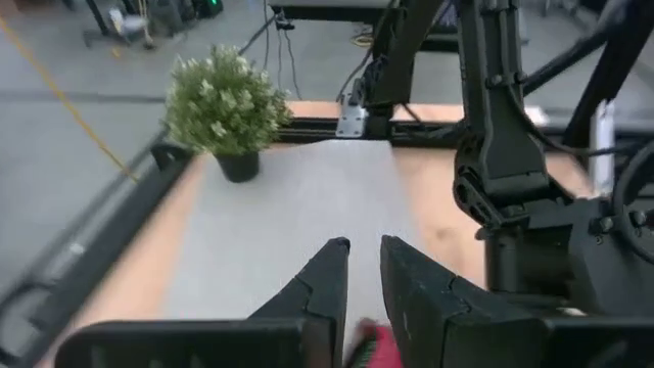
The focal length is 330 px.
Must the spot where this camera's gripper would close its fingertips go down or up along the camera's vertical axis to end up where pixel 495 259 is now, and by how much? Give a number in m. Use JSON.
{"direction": "down", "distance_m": 0.041}

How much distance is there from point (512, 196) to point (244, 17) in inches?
189.51

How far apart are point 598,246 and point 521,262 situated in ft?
0.202

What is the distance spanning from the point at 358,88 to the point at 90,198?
187.9 cm

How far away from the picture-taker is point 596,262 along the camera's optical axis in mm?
196

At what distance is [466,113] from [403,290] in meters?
0.264

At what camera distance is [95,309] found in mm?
414

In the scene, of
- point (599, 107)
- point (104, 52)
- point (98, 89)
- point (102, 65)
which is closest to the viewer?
point (599, 107)

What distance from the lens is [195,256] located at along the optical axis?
1.543 feet

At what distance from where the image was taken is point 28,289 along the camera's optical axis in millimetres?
1386

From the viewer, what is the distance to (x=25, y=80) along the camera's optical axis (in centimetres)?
313.5

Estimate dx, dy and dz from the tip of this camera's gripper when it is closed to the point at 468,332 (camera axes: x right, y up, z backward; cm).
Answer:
(1.1, -0.4, 5.8)

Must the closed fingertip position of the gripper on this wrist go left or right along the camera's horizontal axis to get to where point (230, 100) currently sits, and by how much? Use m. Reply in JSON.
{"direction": "left", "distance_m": 0.146}

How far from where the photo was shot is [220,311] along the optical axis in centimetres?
40.6

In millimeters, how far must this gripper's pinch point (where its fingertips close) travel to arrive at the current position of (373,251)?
364

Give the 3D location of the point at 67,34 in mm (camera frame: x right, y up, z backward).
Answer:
(-3304, 1931, -4134)

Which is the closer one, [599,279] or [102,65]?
[599,279]

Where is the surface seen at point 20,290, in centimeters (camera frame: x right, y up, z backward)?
(-130.7, -43.8, -138.8)

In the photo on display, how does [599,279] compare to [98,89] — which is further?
[98,89]

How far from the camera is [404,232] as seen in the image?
0.485 m

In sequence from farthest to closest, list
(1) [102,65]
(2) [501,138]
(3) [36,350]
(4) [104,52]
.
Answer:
(4) [104,52] → (1) [102,65] → (3) [36,350] → (2) [501,138]

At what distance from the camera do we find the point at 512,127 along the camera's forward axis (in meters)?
0.278

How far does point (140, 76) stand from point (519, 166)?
357.0 centimetres

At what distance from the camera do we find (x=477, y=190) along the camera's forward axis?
279 mm

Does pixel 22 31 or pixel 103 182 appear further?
pixel 22 31

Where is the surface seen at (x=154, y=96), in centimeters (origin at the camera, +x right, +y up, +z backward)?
(-146.2, 75.8, -274.9)

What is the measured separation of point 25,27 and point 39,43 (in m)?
0.862
